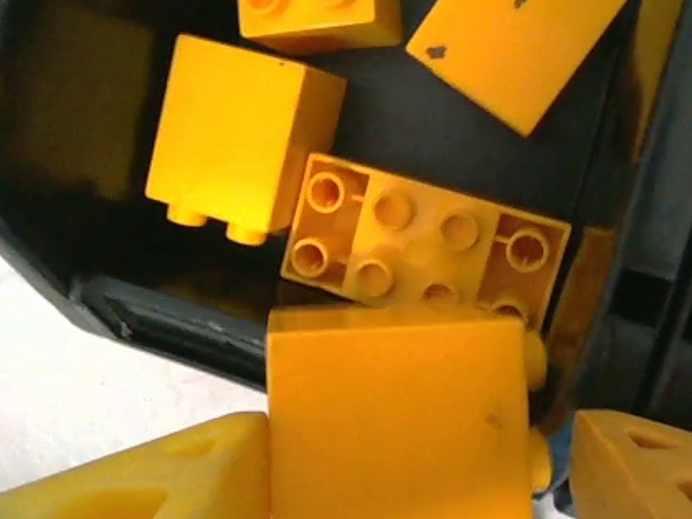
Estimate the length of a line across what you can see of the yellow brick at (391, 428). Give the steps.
Real span ≈ 3.5 cm
Endpoints: (270, 436), (527, 421)
Span in pixels = sqrt((527 - 270)^2 + (436 - 421)^2) = 257 px
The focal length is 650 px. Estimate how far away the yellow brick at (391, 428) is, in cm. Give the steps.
Depth = focal length * real span / span in pixels = 650 * 3.5 / 257 = 8.9 cm
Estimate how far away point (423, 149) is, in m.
0.17
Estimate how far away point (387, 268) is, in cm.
14.6
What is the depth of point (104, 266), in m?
0.14
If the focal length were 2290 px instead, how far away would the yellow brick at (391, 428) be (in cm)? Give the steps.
Depth = focal length * real span / span in pixels = 2290 * 3.5 / 257 = 31.2 cm
